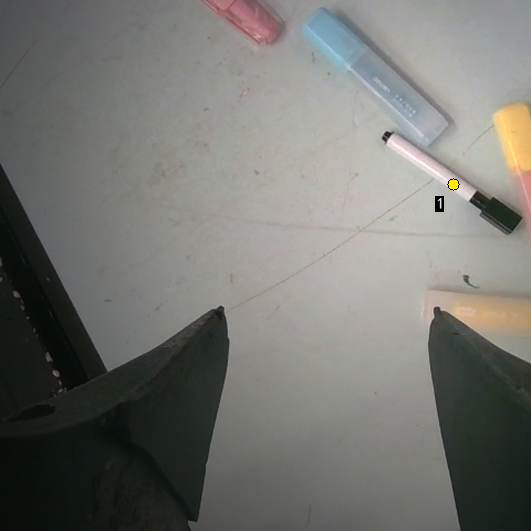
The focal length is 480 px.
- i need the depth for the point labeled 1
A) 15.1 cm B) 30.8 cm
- B
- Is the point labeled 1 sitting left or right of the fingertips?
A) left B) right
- B
